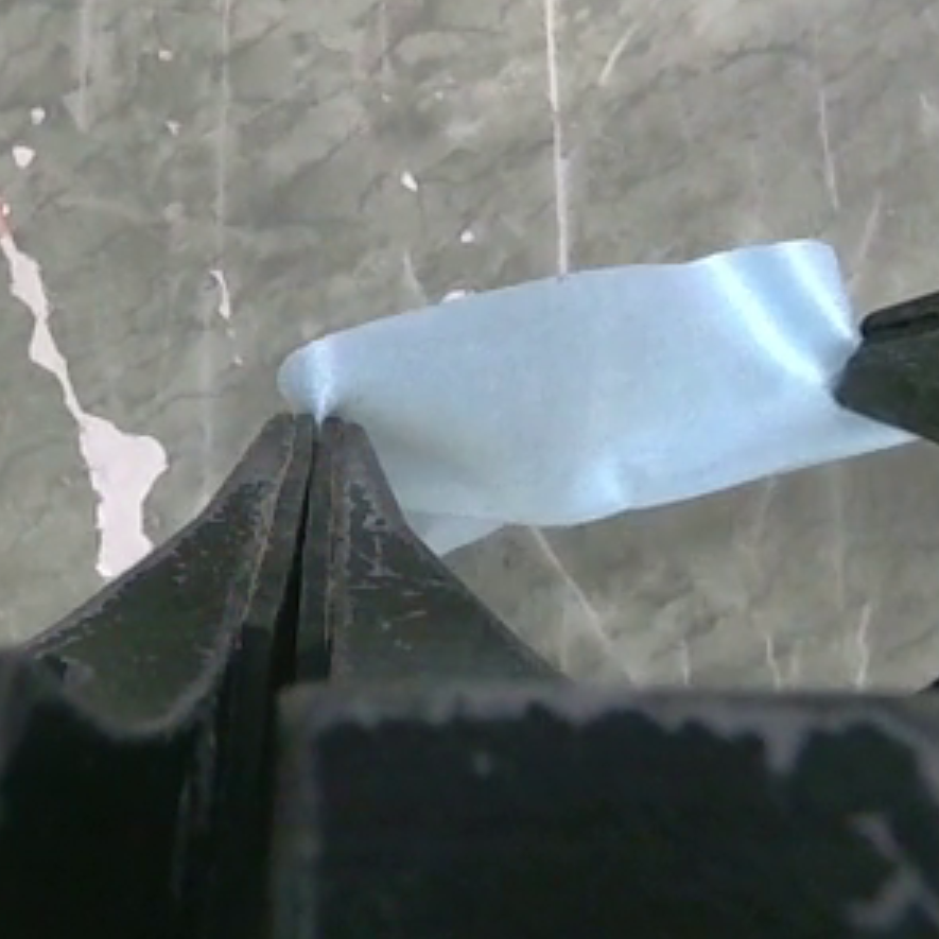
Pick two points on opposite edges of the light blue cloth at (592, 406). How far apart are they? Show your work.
Actual span ~ 3.6 cm
Edge pixels: (563, 277), (617, 510)
Span in pixels = sqrt((617 - 563)**2 + (510 - 277)**2) = 239 px
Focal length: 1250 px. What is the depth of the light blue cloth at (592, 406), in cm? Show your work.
Depth = focal length * actual span / span in pixels = 1250 * 3.6 / 239 = 18.8 cm
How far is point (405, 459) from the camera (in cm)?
16.4
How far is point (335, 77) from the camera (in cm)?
26.9
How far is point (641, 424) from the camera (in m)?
0.186
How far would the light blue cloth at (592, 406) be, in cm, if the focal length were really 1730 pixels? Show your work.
Depth = focal length * actual span / span in pixels = 1730 * 3.6 / 239 = 26.1 cm
